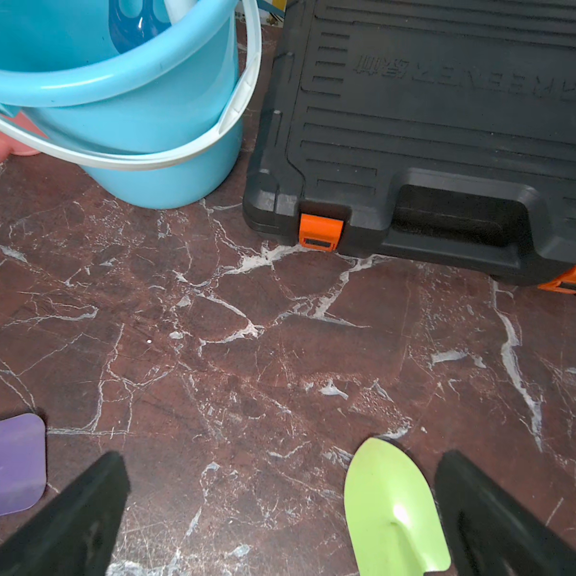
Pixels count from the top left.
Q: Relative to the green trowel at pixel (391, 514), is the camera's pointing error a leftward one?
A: yes
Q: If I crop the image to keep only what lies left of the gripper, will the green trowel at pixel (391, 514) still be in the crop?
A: no
